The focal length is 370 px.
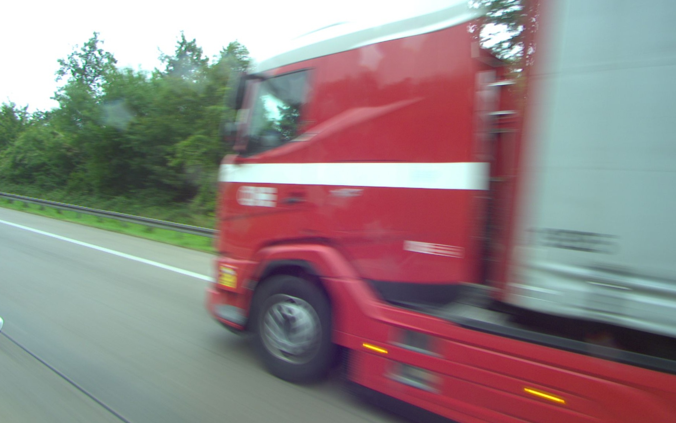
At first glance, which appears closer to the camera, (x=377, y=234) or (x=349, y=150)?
(x=377, y=234)

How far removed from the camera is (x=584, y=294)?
7.38ft

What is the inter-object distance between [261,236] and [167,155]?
2039 cm

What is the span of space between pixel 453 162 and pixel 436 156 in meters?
0.14

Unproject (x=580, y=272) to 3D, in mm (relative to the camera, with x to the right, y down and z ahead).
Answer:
(1566, 377, 2305)

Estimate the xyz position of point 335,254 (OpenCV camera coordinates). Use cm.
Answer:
(-2, 37, 330)

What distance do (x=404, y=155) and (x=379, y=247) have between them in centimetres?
76

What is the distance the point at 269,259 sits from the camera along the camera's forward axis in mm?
3668

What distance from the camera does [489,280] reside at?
2.54m

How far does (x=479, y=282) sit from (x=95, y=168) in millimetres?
28039

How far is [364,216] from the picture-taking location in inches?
122

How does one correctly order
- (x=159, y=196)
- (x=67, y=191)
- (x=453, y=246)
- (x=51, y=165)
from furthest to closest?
1. (x=51, y=165)
2. (x=67, y=191)
3. (x=159, y=196)
4. (x=453, y=246)

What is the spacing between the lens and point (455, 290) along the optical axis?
8.68ft

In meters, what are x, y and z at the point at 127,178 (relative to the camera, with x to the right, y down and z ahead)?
(-15.71, -2.36, 27.86)

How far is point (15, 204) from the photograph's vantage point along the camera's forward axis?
22627mm

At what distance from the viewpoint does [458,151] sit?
8.95 ft

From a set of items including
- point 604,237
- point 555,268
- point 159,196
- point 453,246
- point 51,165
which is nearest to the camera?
point 604,237

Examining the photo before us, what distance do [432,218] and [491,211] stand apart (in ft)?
1.40

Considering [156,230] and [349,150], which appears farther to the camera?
[156,230]

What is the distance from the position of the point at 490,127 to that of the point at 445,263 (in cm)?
100

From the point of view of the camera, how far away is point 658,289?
6.70 feet

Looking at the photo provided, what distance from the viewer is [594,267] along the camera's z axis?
7.32 ft
